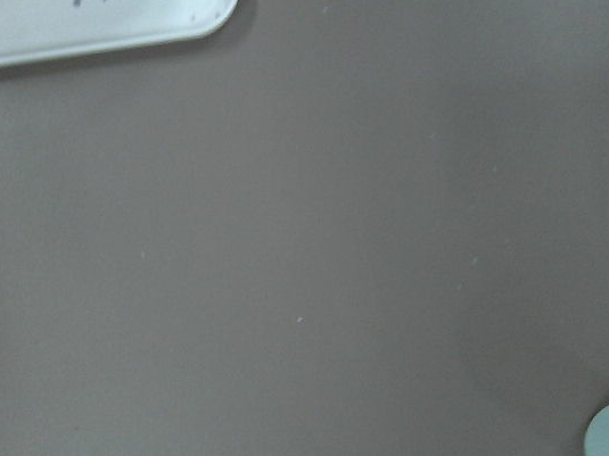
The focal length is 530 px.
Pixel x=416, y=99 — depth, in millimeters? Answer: 399 mm.
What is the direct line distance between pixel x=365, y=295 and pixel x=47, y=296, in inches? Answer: 9.1 in.
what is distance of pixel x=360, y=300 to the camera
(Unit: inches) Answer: 15.1 in.
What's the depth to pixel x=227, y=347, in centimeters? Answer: 37.8 cm.
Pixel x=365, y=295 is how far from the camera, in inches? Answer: 15.1 in.
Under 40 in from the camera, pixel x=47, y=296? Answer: Yes.
